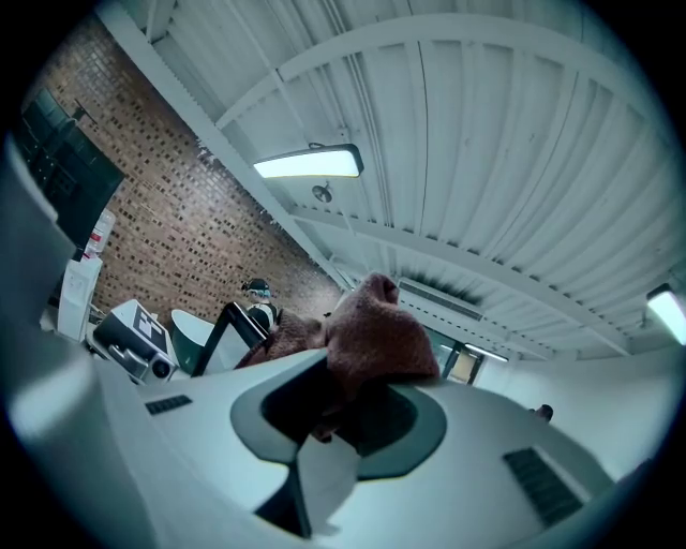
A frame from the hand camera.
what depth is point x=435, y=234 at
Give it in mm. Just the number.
1475
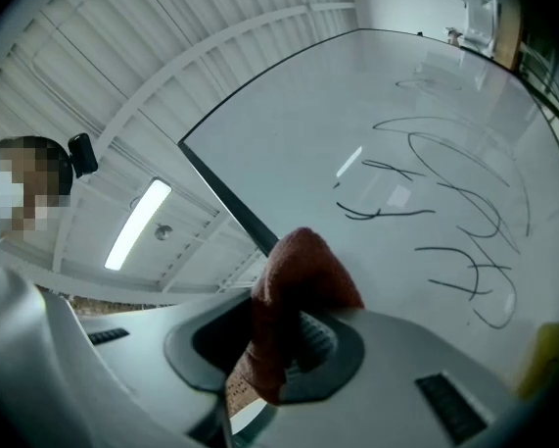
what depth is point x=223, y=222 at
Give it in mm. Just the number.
2006
